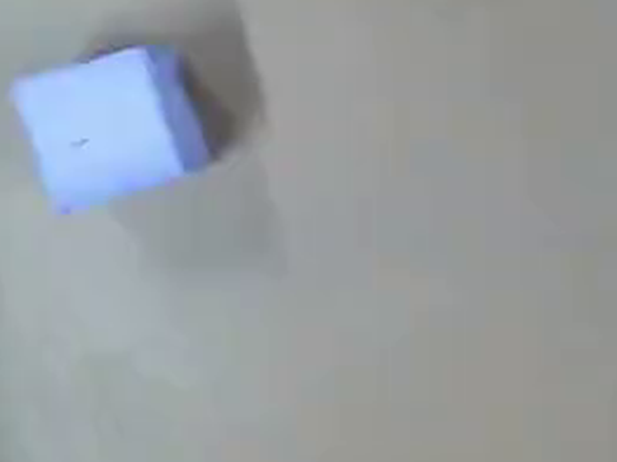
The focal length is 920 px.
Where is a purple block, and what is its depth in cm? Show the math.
Pixel: (114, 121)
Opposite edges: (34, 148), (190, 101)
Apparent size = √((190 - 34)² + (148 - 101)²) = 163 px
True size ≈ 7.2 cm
Depth = focal length × true size / apparent size = 920 × 7.2 / 163 = 40.6 cm
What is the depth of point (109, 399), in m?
0.475
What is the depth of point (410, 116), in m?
0.441
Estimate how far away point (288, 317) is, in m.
0.464
